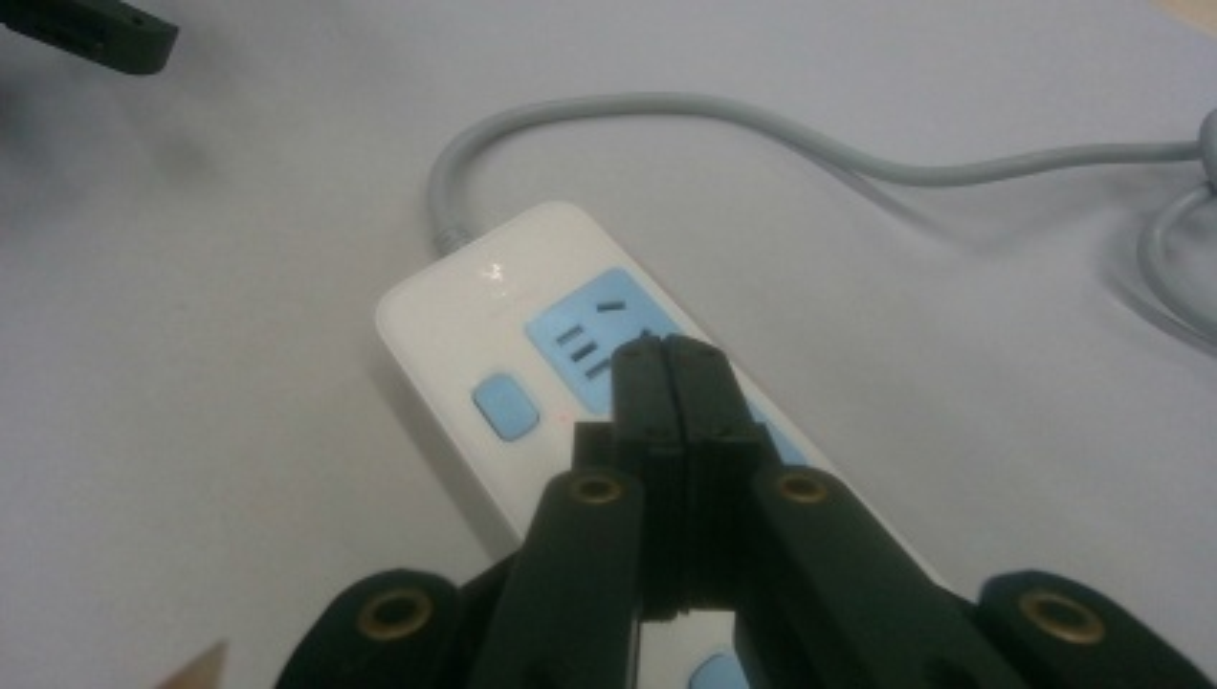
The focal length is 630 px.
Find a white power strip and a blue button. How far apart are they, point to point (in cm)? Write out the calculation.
White power strip: pixel (575, 374), depth ≈ 16.1 cm
Blue button: pixel (506, 403), depth ≈ 15.7 cm
Offset in the image plane ≈ 1.9 cm
Depth offset = 16.1 - 15.7 = 0.4 cm
Total distance = √(offset in the image plane² + depth offset²) = √(1.9² + 0.4²) = 1.9 cm
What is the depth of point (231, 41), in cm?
25.9
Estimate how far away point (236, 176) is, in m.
0.225
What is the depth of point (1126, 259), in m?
0.219
